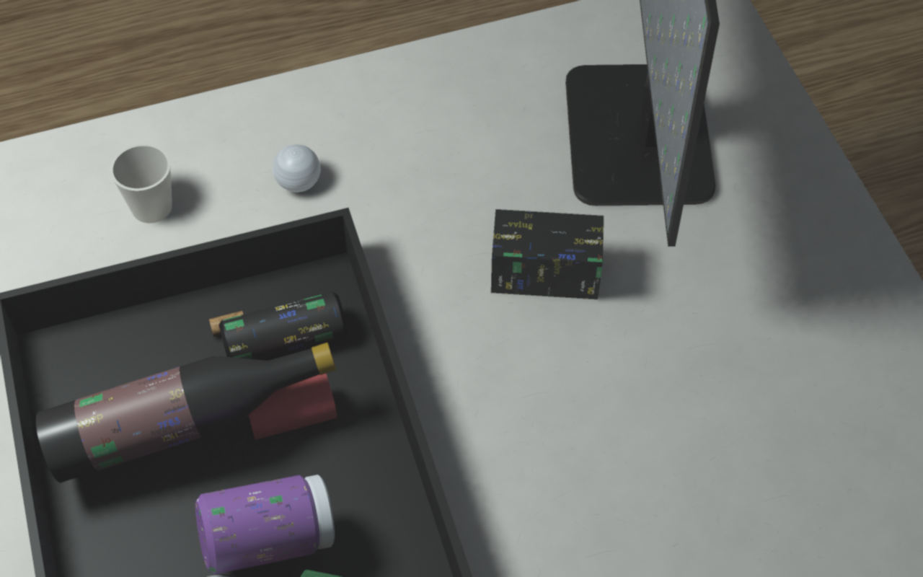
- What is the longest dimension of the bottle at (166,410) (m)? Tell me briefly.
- Tip to tip, the bottle at (166,410) measures about 0.30 metres.
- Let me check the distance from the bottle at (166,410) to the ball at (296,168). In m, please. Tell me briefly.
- As the crow flies, the bottle at (166,410) to the ball at (296,168) is 0.38 metres.
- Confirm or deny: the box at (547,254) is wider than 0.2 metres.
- No
